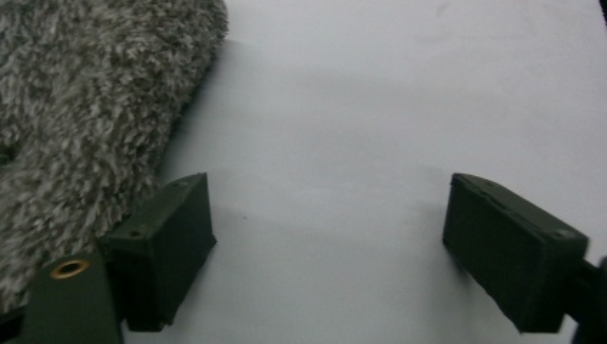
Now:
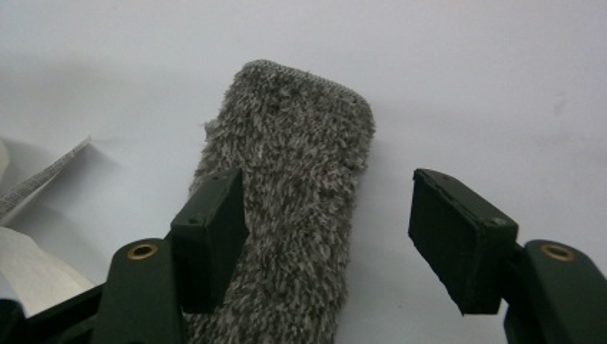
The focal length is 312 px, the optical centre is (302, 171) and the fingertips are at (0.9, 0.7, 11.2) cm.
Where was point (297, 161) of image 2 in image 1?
[94, 30]
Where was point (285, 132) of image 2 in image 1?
[86, 1]
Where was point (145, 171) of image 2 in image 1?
out of view
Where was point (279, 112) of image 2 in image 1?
out of view
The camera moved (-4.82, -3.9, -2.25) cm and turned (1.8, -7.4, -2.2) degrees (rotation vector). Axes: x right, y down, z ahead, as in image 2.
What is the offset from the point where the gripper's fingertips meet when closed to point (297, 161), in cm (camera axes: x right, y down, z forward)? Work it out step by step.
Match in image 1: (94, 30)
Lens distortion: small
With the camera's turn undone = (94, 30) rotated by (-1.8, 7.4, 2.2) degrees = (155, 45)
Shift in x = 155 - 297 = -142 px
Pixels from centre = 155 - 302 = -147 px
Depth = (focal length * move right - pixels from centre * move ahead) / shift = (312 * (-4.82) - (-147) * (-2.25)) / (-142) = (-1503.84 - 330.75) / (-142) = -1834.59 / (-142) = 12.9 cm
Right of the camera = (x - centre x) * depth / focal length = (297 - 302) * 12.9 / 312 = -0.2 cm
Down from the camera = (y - centre y) * depth / focal length = (161 - 171) * 12.9 / 312 = -0.4 cm
Offset = (right, down, depth) - fingertips = (-0.2, -0.4, 12.9) - (0.9, 0.7, 11.2) = (-1.1, -1.1, 1.7) cm
Between the fingers? no
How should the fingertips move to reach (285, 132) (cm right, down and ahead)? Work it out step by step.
Match in image 1: (86, 1)
Lens distortion: small
With the camera's turn undone = (86, 1) rotated by (-1.8, 7.4, 2.2) degrees = (149, 19)
Shift in x = 149 - 285 = -136 px
Pixels from centre = 149 - 302 = -153 px
Depth = (focal length * move right - pixels from centre * move ahead) / shift = (312 * (-4.82) - (-153) * (-2.25)) / (-136) = (-1503.84 - 344.25) / (-136) = -1848.09 / (-136) = 13.6 cm
Right of the camera = (x - centre x) * depth / focal length = (285 - 302) * 13.6 / 312 = -0.7 cm
Down from the camera = (y - centre y) * depth / focal length = (132 - 171) * 13.6 / 312 = -1.7 cm
Offset = (right, down, depth) - fingertips = (-0.7, -1.7, 13.6) - (0.9, 0.7, 11.2) = (-1.6, -2.4, 2.4) cm
Between the fingers? no
